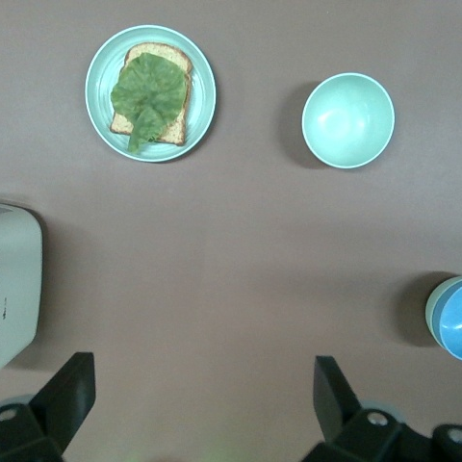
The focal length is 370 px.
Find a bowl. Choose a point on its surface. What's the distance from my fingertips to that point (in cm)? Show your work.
Where the fingertips would meet: pixel (204, 376), depth ~ 16.4 cm
Bowl: pixel (347, 115), depth ~ 58.1 cm
Ahead = object depth - fingertip depth = 58.1 - 16.4 = 41.7 cm
Right of the fingertips ~ 19.7 cm
Down from the fingertips ~ -25.0 cm
Total distance = sqrt(ahead**2 + right**2 + down**2) = sqrt(41.7**2 + 19.7**2 + (-25.0)**2) = 52.5 cm
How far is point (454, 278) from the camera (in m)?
0.607
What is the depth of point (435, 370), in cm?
66.5
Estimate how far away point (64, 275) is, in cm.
64.0
